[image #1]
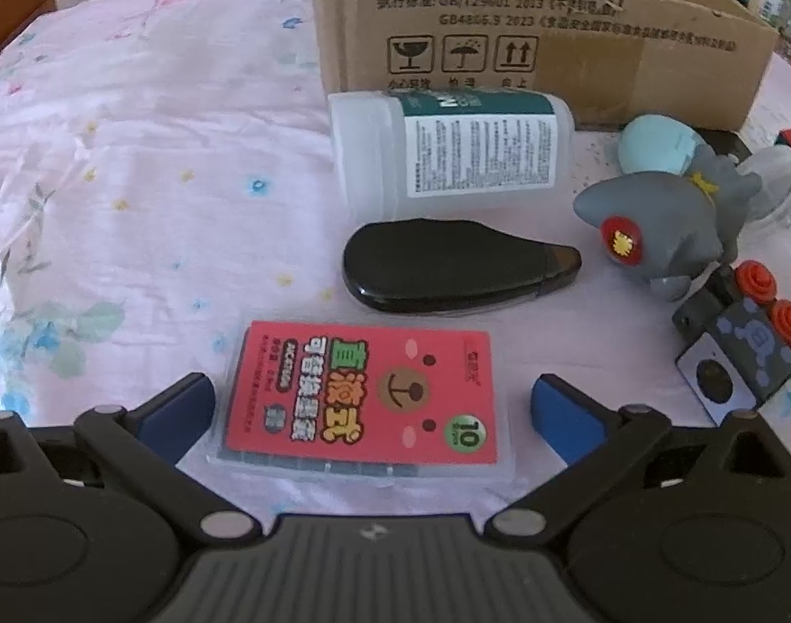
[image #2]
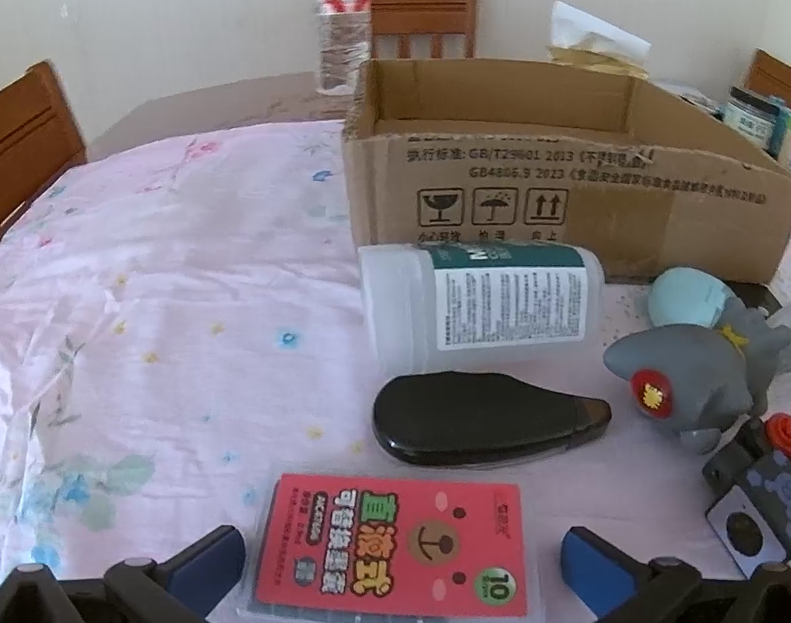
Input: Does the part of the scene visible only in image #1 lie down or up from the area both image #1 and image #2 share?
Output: down
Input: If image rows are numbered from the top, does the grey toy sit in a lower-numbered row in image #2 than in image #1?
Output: no
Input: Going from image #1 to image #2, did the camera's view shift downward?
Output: no
